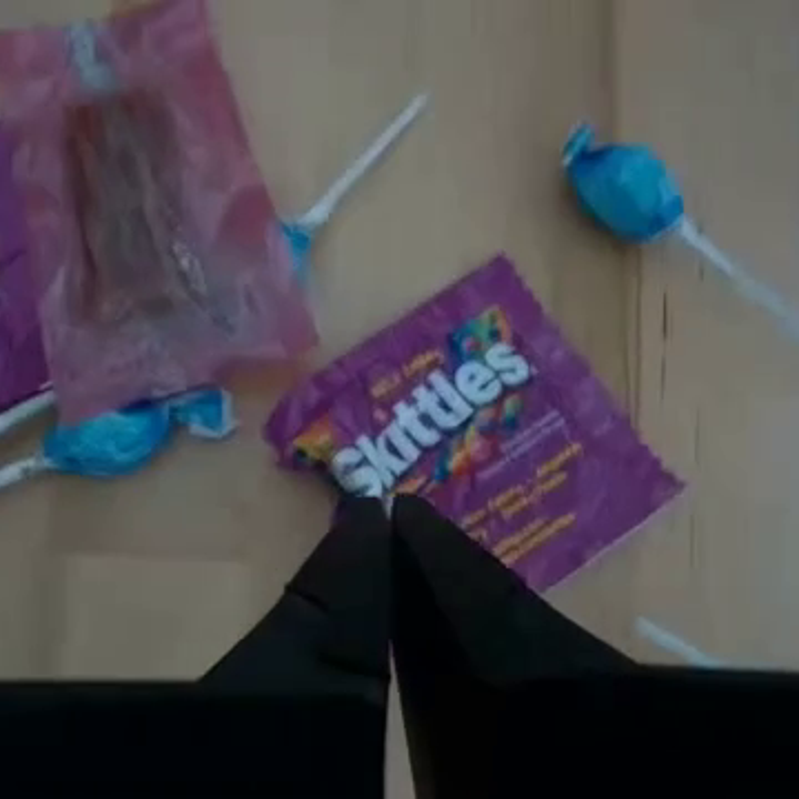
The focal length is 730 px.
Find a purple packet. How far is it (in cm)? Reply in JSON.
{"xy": [462, 413], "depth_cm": 17.0}
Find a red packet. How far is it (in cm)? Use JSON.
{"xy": [172, 296], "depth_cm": 16.4}
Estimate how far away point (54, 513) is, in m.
0.168
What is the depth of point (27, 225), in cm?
17.2
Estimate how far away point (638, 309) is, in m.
0.182
